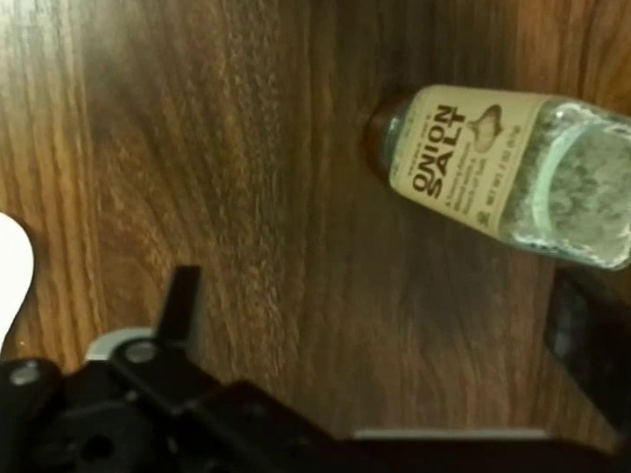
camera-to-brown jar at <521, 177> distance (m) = 0.177
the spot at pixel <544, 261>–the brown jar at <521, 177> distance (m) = 0.153
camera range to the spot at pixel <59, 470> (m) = 0.105
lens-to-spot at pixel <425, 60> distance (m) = 0.270
